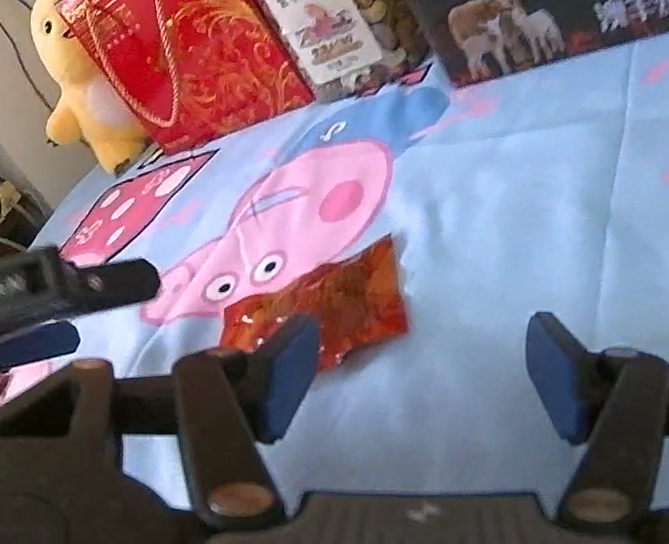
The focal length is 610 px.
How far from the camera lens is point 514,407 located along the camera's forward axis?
166mm

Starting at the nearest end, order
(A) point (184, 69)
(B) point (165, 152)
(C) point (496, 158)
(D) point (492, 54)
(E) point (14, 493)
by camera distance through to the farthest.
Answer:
(E) point (14, 493), (C) point (496, 158), (D) point (492, 54), (A) point (184, 69), (B) point (165, 152)

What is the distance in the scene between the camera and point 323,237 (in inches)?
11.66

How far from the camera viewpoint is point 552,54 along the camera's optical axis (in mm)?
294

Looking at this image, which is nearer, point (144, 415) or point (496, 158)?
point (144, 415)

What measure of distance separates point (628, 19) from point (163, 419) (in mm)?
285

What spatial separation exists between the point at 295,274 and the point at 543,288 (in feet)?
0.424

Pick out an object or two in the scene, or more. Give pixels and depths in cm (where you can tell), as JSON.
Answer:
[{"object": "orange-red snack packet", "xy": [327, 305]}, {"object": "Peppa Pig cloth", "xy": [598, 189], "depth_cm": 20.6}]

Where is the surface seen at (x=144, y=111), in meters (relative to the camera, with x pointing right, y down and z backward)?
(-0.173, -0.137, -0.509)

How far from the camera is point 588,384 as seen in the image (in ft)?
0.301

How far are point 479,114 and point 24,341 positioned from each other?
0.845 feet

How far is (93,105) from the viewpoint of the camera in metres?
0.584

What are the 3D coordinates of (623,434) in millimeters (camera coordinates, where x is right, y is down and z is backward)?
(36, 22, -69)

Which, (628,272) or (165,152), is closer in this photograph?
(628,272)

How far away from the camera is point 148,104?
1.764 ft

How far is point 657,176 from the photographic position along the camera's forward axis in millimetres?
192

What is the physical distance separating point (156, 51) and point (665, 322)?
462 mm

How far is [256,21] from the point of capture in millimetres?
425
